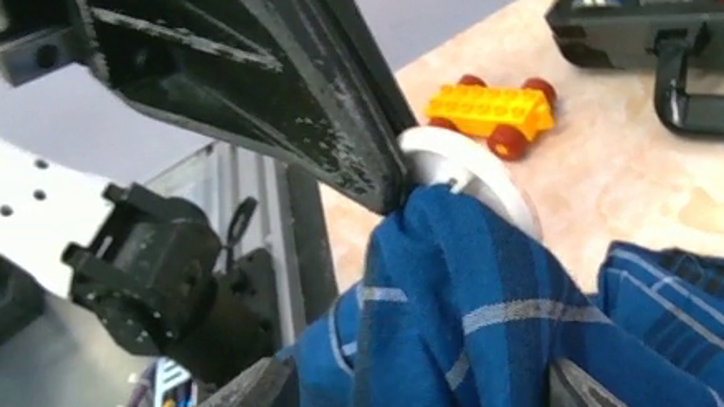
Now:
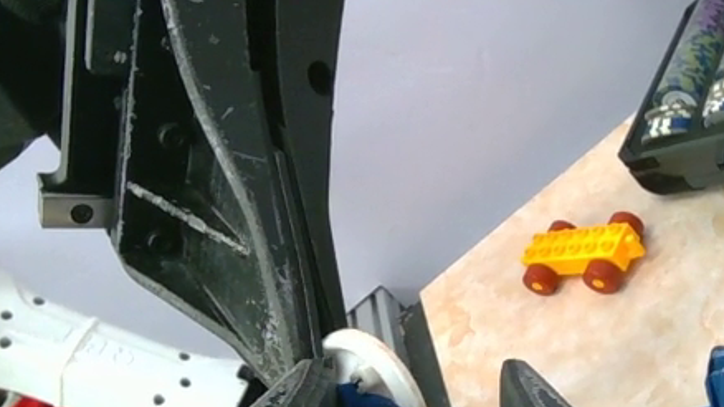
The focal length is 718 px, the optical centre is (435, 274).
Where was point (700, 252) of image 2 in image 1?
[607, 135]
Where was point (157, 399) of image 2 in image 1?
[5, 209]
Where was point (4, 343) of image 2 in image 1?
out of view
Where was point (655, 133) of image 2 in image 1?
[588, 0]
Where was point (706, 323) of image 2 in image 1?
[602, 208]
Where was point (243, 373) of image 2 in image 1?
[110, 192]
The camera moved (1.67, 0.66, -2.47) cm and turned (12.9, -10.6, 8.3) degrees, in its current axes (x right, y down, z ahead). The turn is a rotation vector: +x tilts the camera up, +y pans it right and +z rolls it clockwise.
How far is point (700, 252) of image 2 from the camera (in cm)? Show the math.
Match in image 1: (607, 135)
Lens distortion: small
Without the rotation = (607, 135) rotated by (-12.9, 10.6, -8.3) degrees = (739, 261)
Parallax in x = 739 − 700 = 39 px
Pixels from centre = 739 − 435 = 304 px
Depth = (focal length × move right − pixels from centre × move ahead) ÷ parallax = (718 × 1.67 − 304 × (-2.47)) ÷ 39 = (1199.06 − (-750.88)) ÷ 39 = 1949.94 ÷ 39 = 50.0 cm
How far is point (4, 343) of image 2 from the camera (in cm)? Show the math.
Match in image 1: out of view, so can't triangulate
Depth ≈ 43.9 cm
